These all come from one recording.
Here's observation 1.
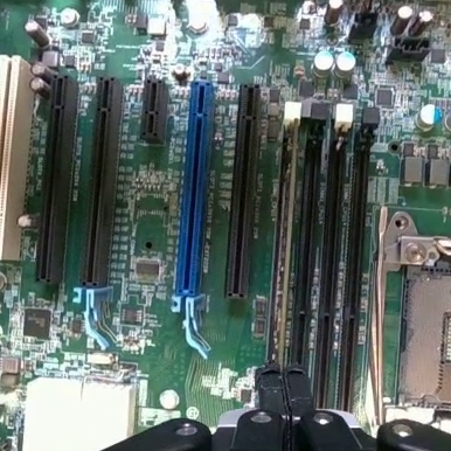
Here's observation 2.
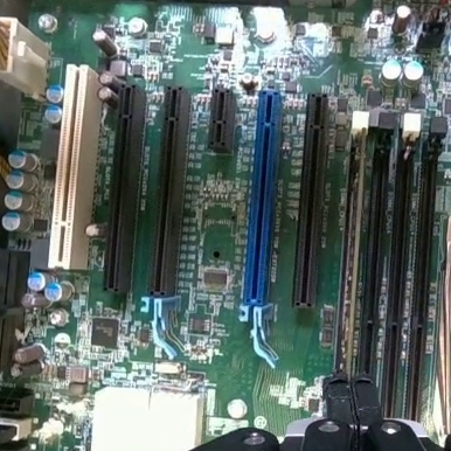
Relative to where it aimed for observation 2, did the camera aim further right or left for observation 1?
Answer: right
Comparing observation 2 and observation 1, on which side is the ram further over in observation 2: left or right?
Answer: right
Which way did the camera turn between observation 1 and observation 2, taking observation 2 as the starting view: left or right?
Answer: right
